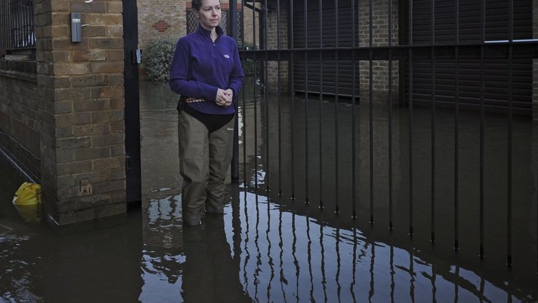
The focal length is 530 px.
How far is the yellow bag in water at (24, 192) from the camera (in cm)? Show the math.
Edge pixels: (12, 198), (41, 198)
Physical size ≈ 25.0 cm
Size in pixels = 41 − 12 = 29 px
Distance from the camera = focal length × physical size / size in pixels = 530 × 25.0 / 29 = 456.9 cm
